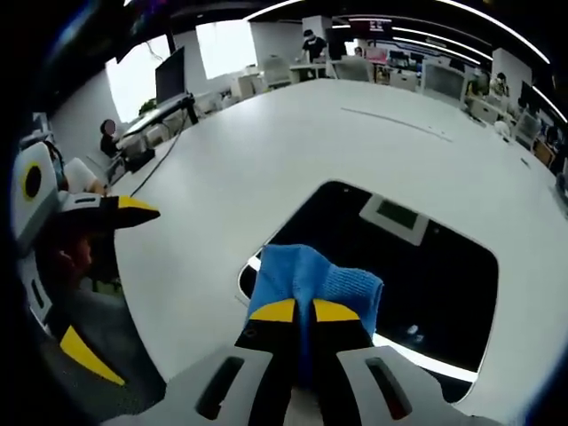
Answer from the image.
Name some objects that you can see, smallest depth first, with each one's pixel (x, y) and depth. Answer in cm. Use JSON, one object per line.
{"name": "black digital scale", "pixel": [437, 302], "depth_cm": 10.5}
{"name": "office chair", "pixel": [351, 68], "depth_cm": 137.2}
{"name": "office chair", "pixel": [276, 69], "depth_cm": 271.4}

